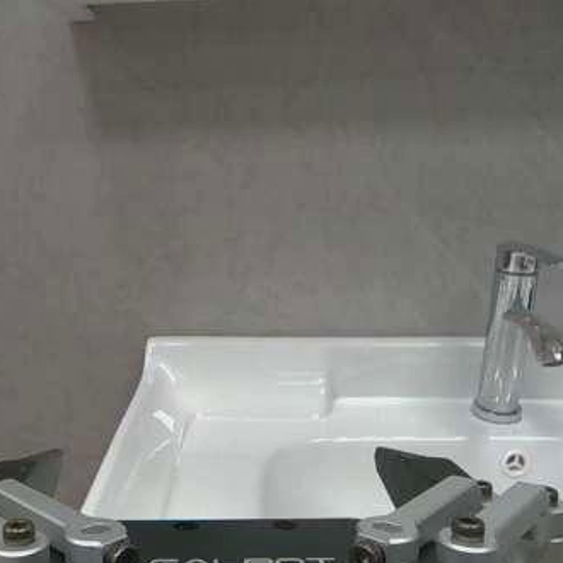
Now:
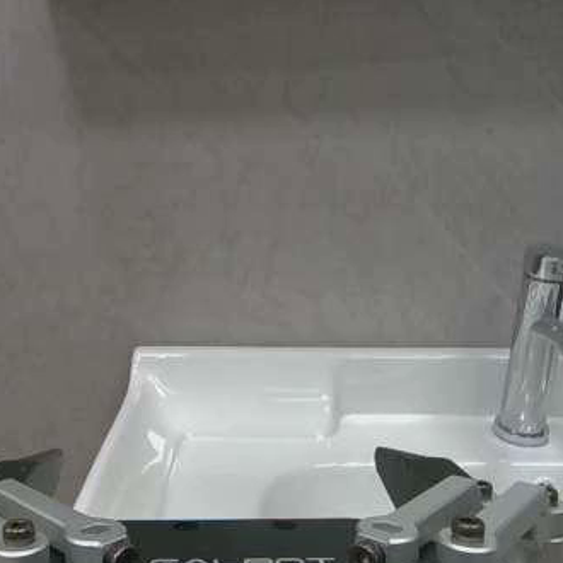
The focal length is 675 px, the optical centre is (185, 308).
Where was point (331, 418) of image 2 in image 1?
[326, 400]
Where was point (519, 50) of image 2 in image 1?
[491, 69]
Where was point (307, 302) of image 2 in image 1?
[304, 296]
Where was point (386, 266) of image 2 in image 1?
[375, 263]
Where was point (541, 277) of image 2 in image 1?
[511, 270]
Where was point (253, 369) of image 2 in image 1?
[255, 357]
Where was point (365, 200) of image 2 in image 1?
[356, 204]
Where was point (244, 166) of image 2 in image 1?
[247, 173]
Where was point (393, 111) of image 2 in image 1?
[379, 124]
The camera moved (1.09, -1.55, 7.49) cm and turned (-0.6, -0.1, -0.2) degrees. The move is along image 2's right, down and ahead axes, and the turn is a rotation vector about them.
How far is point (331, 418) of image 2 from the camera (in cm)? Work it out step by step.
In image 1: (326, 400)
Lens distortion: small
Corrected for the turn = (326, 400) rotated by (0.6, 0.1, 0.2) degrees = (327, 393)
Shift in y = 393 − 418 = -25 px
Pixels from centre = 393 − 308 = 85 px
Depth = (focal length × move down − pixels from centre × move ahead) / shift = (675 × (-1.55) − 85 × 7.49) / (-25) = (-1046.25 − 636.65) / (-25) = -1682.9 / (-25) = 67.3 cm
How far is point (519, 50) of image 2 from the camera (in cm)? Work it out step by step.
In image 1: (491, 69)
Lens distortion: small
Corrected for the turn = (491, 69) rotated by (0.6, 0.1, 0.2) degrees = (494, 62)
Shift in x = 494 − 519 = -25 px
Pixels from centre = 494 − 185 = 309 px
Depth = (focal length × move right − pixels from centre × move ahead) / shift = (675 × 1.09 − 309 × 7.49) / (-25) = (735.75 − 2314.41) / (-25) = -1578.66 / (-25) = 63.1 cm
